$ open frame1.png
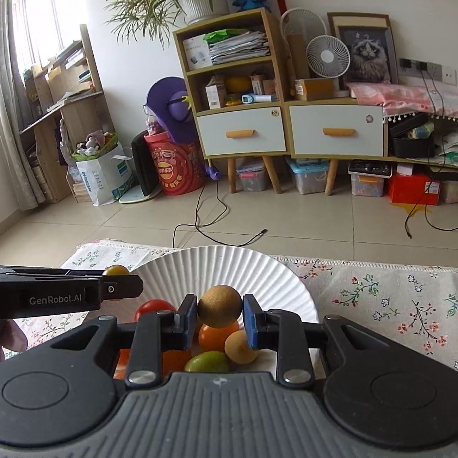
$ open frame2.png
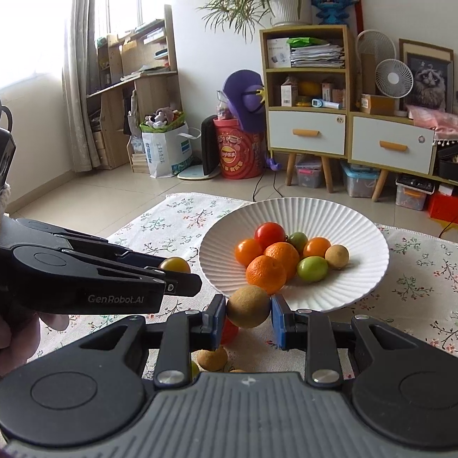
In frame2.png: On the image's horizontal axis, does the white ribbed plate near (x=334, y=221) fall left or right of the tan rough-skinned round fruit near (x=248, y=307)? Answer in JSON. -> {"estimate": "right"}
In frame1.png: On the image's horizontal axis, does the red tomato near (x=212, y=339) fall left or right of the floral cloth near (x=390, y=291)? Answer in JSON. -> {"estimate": "left"}
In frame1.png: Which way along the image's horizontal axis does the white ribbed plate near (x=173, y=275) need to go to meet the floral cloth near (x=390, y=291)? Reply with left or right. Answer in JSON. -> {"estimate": "right"}
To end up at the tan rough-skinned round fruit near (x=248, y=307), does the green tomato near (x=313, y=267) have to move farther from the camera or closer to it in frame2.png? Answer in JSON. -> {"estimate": "closer"}
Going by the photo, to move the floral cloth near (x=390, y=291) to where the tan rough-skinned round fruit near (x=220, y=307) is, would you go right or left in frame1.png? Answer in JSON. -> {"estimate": "left"}
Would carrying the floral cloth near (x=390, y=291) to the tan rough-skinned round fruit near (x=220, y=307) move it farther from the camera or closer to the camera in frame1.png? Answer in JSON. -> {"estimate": "closer"}
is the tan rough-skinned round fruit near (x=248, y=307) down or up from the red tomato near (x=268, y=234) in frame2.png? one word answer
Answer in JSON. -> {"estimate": "down"}
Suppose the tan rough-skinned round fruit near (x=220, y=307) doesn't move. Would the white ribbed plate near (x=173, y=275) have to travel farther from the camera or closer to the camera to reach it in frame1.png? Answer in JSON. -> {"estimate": "closer"}
